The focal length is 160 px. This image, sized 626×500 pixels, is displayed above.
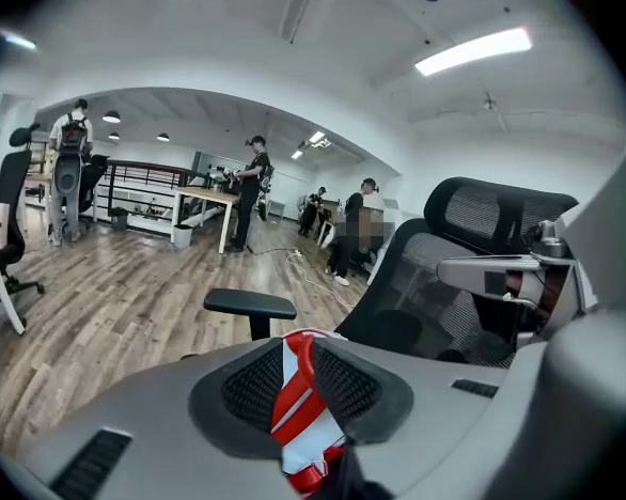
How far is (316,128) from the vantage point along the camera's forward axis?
2.223 meters

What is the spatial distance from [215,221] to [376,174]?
4.142m

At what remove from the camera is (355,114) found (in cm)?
218.0

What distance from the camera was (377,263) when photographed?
9.282ft

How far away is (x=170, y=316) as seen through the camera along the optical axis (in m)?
0.832

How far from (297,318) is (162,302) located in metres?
1.119

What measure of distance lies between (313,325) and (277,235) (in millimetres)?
3033

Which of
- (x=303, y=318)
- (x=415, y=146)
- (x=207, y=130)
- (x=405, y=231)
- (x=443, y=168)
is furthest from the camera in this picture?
(x=207, y=130)

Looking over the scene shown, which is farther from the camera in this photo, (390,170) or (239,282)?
(390,170)

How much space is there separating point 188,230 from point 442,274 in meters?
2.411

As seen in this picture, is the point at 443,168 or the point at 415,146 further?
the point at 415,146

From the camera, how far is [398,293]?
36.8 centimetres

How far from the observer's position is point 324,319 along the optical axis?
1.457m

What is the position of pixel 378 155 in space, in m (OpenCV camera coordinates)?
(1.166, -1.674, 2.541)

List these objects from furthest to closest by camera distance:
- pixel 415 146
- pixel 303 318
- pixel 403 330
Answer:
pixel 415 146 > pixel 303 318 > pixel 403 330

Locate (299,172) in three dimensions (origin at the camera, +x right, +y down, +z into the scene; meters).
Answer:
(-0.455, -2.770, 5.442)

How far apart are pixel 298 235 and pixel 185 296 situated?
3.953m

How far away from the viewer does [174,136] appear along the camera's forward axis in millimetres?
3339

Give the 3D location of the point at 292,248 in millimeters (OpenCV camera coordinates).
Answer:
(-439, -35, 3371)

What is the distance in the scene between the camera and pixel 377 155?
2539 millimetres

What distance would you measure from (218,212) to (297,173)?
3.000 meters

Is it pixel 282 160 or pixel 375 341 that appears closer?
pixel 375 341

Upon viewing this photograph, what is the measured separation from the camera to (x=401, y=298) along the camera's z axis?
1.177 ft
